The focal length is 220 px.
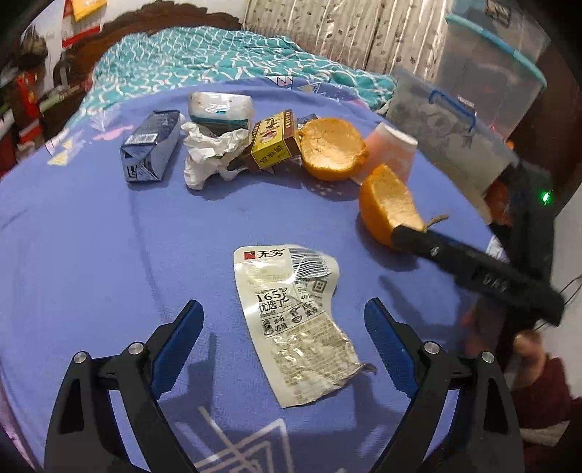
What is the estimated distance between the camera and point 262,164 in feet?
0.733

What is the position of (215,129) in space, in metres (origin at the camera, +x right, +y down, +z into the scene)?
(-0.070, -0.115, 0.195)

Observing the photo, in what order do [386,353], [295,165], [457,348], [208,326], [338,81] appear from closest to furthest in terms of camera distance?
[386,353] → [208,326] → [457,348] → [295,165] → [338,81]

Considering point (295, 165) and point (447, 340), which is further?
point (295, 165)

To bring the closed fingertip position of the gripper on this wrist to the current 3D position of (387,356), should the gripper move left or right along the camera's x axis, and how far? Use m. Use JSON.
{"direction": "right", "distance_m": 0.045}

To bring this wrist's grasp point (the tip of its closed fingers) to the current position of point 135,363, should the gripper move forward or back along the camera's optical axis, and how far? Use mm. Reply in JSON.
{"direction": "back", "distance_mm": 73}

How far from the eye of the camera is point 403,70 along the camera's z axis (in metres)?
0.442

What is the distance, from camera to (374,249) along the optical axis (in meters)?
0.209

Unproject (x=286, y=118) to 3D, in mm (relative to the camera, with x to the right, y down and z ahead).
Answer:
(1, -151, 239)

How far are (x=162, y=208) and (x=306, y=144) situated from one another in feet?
0.549

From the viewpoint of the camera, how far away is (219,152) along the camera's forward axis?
0.613ft

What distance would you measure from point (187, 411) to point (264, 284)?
0.347 feet

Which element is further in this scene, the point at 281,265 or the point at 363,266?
the point at 363,266

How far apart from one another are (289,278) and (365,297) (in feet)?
0.223

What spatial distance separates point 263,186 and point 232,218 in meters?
0.058

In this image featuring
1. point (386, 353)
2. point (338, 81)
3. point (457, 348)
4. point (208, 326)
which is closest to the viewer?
point (386, 353)

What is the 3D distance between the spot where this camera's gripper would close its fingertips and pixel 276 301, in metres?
0.024

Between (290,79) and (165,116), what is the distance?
16.88 inches

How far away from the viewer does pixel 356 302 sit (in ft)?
0.559

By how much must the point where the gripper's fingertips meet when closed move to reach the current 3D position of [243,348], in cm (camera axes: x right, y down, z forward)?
(-2.7, 3.3, 0.3)

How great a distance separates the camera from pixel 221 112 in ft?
0.587

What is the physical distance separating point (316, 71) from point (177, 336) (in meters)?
1.037

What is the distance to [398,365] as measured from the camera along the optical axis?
0.071 meters

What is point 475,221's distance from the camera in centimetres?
30.4

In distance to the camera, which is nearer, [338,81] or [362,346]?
[362,346]

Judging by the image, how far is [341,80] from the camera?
0.714 metres

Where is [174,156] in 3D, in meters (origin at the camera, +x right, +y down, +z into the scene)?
(-0.139, -0.109, 0.238)
